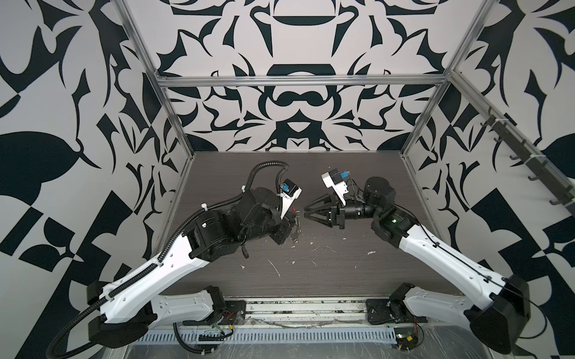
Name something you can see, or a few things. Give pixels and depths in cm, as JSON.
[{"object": "white slotted cable duct", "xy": [379, 333], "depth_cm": 71.8}]
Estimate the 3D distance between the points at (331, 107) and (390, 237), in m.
0.712
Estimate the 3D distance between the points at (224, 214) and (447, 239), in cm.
95.6
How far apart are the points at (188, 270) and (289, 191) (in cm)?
25.0
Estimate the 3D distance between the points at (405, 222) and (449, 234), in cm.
57.8
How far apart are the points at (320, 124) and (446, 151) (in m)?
0.566
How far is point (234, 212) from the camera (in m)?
0.444
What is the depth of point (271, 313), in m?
0.760
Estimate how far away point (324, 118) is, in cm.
112.1
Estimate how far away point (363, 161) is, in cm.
124.7
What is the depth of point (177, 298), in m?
0.548
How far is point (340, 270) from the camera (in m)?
0.846
